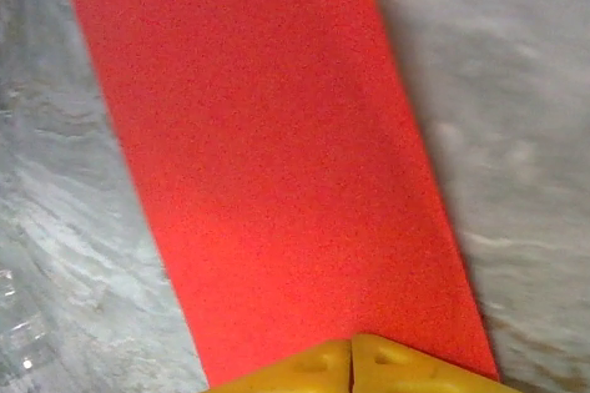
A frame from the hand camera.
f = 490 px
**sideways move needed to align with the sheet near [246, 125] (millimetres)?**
Left: 22 millimetres.

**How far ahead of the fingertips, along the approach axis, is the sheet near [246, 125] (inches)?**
1.0 inches.

